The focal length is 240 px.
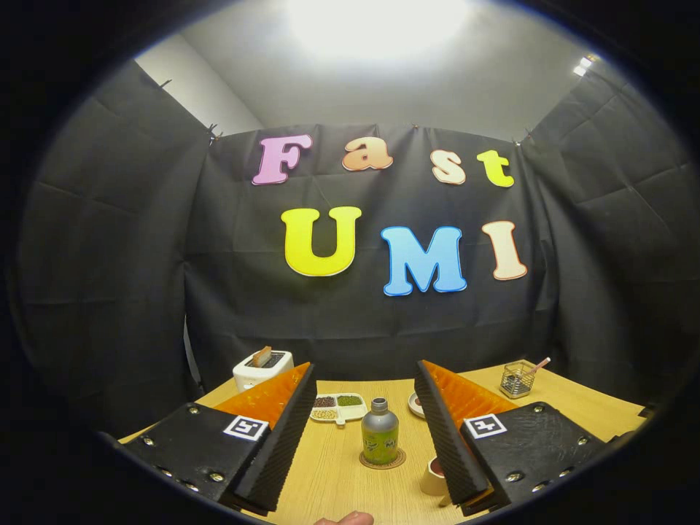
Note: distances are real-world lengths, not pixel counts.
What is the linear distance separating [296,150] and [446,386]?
46.57 inches

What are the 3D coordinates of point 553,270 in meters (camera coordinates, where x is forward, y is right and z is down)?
(0.804, 0.926, 0.032)

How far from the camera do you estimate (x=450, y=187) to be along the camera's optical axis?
3.160 ft

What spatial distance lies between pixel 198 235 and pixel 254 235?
295 mm

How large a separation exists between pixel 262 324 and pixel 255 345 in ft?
0.33

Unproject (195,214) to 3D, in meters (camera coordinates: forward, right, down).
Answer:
(0.937, -0.735, -0.268)

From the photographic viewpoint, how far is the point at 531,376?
0.44 m

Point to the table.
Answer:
[332, 474]

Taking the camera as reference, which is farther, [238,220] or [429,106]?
[429,106]

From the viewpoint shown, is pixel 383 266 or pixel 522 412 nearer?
pixel 522 412

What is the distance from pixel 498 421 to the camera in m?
0.06

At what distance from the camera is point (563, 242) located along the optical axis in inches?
30.07

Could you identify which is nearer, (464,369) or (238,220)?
(464,369)

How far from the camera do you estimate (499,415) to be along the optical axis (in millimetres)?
60

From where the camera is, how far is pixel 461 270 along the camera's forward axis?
87.6 centimetres

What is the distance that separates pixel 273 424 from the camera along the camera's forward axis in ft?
0.24

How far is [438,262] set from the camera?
0.89 metres

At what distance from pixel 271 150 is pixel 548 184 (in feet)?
4.70
